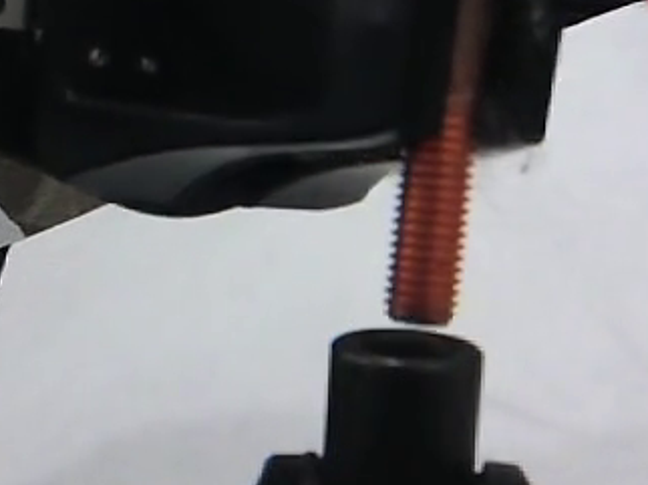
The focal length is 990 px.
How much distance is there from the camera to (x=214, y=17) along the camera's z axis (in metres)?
0.131

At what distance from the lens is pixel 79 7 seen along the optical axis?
0.435ft

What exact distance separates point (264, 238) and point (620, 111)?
207 millimetres

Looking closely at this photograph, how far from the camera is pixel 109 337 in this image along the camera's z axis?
0.530m

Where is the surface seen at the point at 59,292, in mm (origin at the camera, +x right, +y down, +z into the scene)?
(-156, 30, 598)

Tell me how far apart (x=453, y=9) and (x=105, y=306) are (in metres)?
0.465

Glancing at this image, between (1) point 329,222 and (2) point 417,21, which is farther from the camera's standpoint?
(1) point 329,222

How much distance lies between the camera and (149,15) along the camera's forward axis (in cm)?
13.3

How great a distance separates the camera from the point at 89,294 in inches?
22.83

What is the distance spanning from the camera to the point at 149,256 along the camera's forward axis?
23.37 inches

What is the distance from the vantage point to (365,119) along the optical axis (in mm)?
121

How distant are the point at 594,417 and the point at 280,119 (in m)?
0.249

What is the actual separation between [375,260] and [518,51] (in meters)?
0.372

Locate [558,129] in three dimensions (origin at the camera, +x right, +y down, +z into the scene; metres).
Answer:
(0.127, -0.061, 0.531)

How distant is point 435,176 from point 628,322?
0.280m

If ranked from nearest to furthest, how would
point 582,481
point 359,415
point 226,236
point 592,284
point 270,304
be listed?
point 359,415 → point 582,481 → point 592,284 → point 270,304 → point 226,236

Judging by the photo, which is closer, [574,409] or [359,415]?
[359,415]

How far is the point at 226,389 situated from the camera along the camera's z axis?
1.462 feet

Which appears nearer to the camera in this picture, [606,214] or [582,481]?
[582,481]

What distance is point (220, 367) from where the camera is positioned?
46.4 cm

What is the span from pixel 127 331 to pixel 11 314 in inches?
4.23

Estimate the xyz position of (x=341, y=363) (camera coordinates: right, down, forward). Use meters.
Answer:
(0.002, 0.014, 0.114)

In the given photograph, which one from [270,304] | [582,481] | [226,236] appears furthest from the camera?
[226,236]
